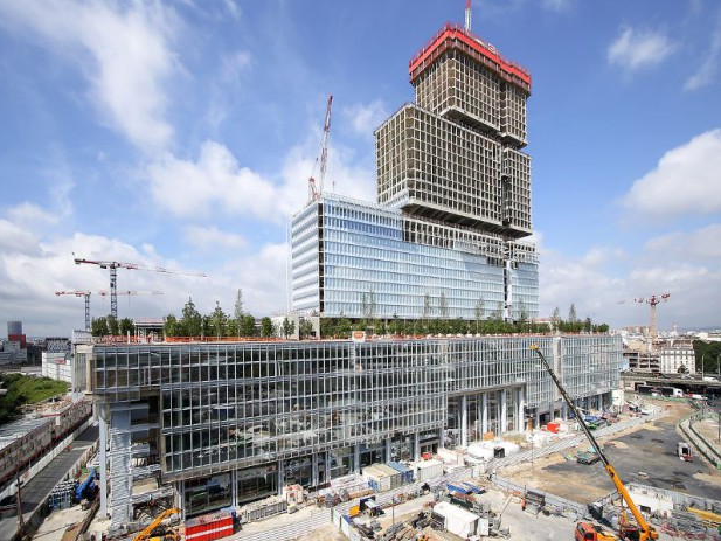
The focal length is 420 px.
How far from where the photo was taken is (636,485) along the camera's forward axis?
7021 centimetres

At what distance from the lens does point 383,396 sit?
3057 inches

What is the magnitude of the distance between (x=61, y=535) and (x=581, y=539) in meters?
67.6

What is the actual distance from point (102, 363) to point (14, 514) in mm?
29706

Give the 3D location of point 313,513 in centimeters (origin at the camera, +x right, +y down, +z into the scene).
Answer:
(-680, 3561, 6038)

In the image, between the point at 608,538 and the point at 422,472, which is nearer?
the point at 608,538

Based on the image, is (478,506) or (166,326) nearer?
(478,506)

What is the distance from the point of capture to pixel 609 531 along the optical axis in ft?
187

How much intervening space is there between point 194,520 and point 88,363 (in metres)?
24.2

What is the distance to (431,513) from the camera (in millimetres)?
59842

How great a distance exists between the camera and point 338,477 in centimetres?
7269

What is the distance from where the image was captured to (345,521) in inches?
2210

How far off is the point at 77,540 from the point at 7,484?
31007 mm

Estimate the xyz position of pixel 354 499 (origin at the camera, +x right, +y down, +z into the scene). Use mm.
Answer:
(-927, 36030, 64820)

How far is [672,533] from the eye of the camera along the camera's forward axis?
2218 inches

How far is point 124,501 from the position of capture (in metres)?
54.8

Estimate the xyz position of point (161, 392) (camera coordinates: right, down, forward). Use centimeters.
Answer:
(-2649, 1647, 5544)

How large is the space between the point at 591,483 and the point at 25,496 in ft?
316

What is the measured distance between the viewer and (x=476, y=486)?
6973 cm

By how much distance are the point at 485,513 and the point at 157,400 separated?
4979 cm

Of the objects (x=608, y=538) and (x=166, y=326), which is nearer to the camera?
(x=608, y=538)
